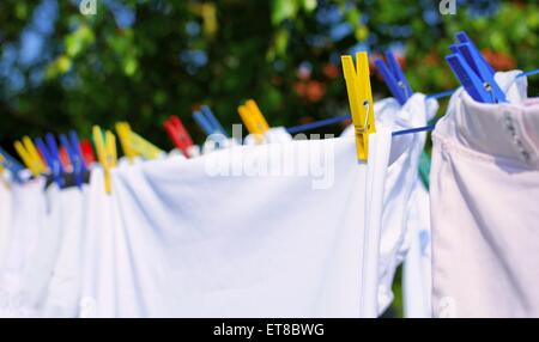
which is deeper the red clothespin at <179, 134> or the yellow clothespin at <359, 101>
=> The red clothespin.
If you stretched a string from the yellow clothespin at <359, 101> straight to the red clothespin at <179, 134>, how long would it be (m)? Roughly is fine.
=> About 0.31 meters.
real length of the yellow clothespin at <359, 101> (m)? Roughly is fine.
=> About 0.08 meters.
